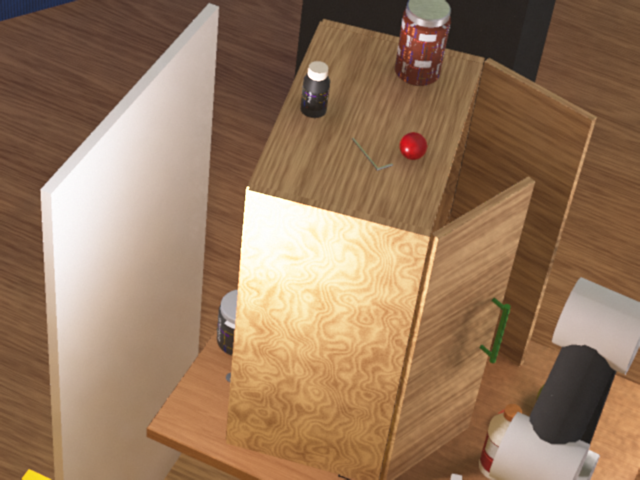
- What's the range from the camera to the jar at column 422, row 41? Spell it out.
- two hundred forty-two centimetres
- what is distance of the bottle at column 315, row 90 to the camera
Spell it out.
- two hundred thirty-seven centimetres
- how far away is the jar at column 422, row 41 from the ball at column 413, row 146
Spell it out.
- nineteen centimetres
